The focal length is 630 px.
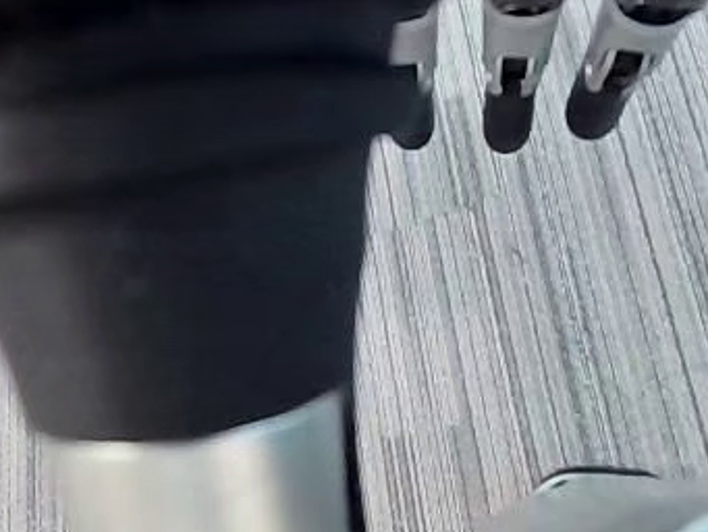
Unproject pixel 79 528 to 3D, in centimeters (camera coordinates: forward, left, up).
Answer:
(5.4, 2.3, -2.2)

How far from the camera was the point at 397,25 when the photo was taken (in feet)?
0.178

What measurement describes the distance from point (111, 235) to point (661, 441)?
0.515m

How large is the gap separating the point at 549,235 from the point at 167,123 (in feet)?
1.777

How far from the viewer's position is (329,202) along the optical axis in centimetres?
5.2

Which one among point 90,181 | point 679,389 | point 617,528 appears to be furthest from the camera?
point 679,389

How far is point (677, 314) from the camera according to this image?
1.590ft

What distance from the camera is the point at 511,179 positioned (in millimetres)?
583

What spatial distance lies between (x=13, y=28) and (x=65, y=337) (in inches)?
0.86

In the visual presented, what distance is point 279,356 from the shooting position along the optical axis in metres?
0.051

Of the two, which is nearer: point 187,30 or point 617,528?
point 187,30

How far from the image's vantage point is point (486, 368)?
1.811ft

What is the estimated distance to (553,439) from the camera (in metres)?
0.510

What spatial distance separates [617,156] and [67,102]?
0.562 m

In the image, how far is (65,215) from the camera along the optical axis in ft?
0.151

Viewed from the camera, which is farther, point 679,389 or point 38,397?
point 679,389

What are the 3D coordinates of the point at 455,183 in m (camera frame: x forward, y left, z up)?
(0.612, -0.101, 0.081)

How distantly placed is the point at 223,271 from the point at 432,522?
54.9 centimetres

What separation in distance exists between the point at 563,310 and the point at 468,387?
0.361ft

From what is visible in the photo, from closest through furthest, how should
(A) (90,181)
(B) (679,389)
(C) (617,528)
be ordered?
(A) (90,181), (C) (617,528), (B) (679,389)

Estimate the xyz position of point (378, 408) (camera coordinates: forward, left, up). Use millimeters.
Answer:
(595, -24, -137)

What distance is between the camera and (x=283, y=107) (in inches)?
1.89
